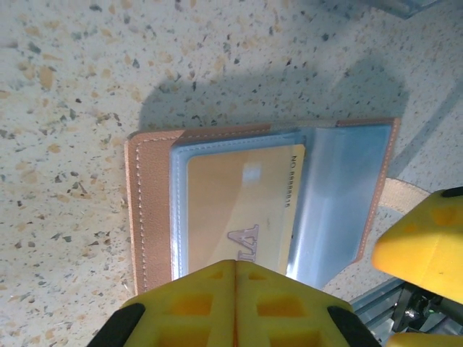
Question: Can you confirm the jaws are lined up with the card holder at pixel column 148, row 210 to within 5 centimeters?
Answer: Yes

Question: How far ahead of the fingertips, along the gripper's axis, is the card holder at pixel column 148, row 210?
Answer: Around 0.6 inches

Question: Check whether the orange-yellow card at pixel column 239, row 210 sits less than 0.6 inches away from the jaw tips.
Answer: No

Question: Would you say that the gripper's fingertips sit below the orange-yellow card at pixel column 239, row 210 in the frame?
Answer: Yes

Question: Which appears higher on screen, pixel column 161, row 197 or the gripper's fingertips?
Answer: Pixel column 161, row 197

